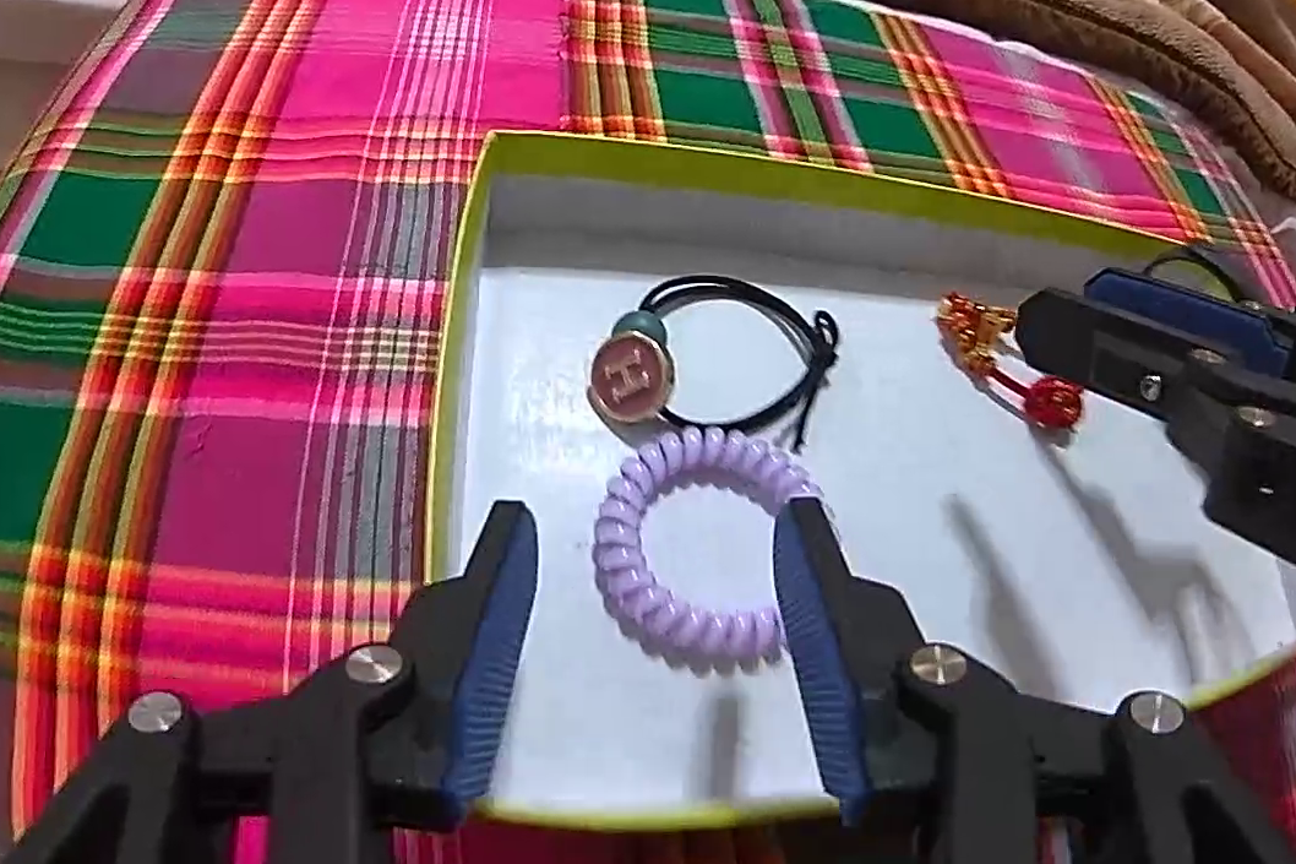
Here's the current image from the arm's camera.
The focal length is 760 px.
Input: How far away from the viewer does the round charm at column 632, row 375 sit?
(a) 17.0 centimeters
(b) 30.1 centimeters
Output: a
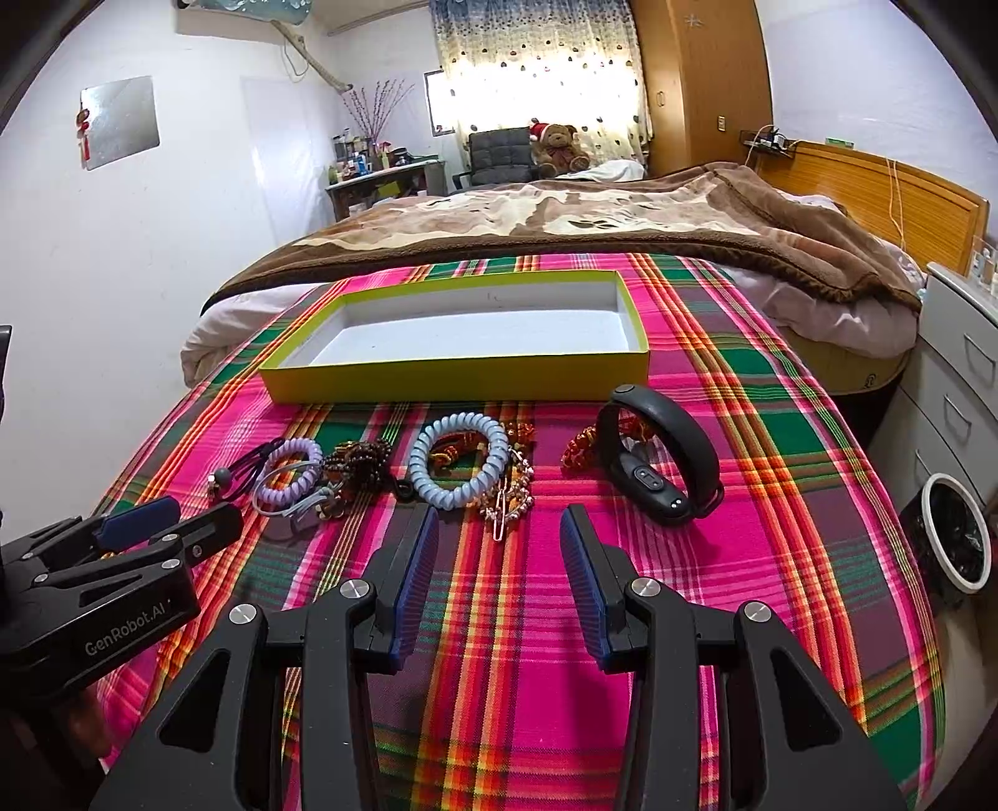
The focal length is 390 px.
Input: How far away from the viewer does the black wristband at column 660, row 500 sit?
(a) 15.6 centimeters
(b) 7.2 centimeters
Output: a
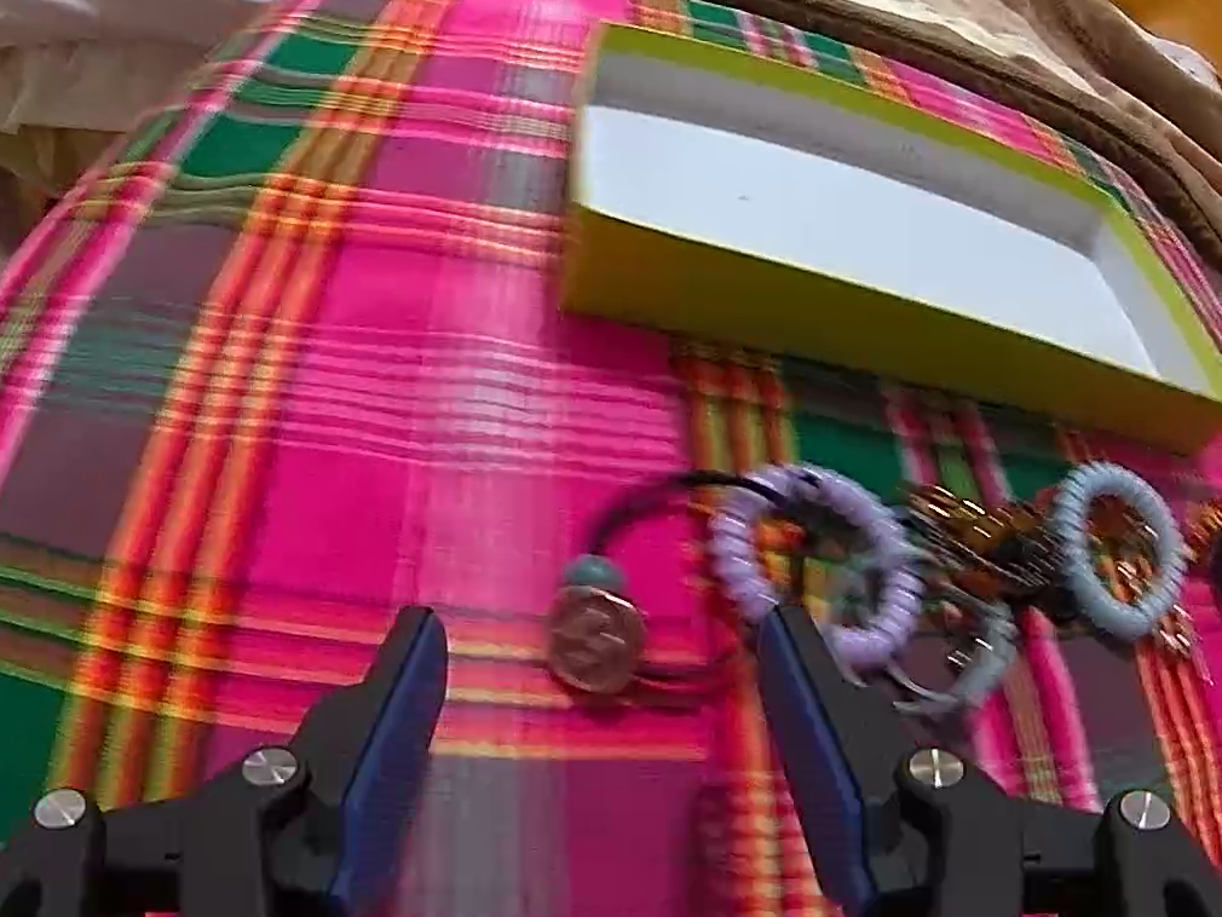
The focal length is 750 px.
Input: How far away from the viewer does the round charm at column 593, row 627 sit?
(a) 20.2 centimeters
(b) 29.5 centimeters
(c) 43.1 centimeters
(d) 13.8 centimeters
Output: d
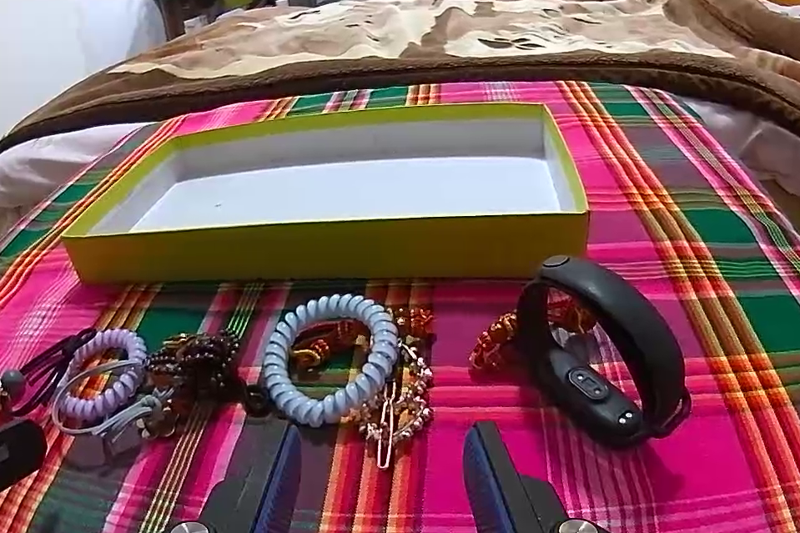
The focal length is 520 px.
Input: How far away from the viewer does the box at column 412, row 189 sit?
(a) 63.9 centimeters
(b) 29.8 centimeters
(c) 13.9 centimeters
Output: b
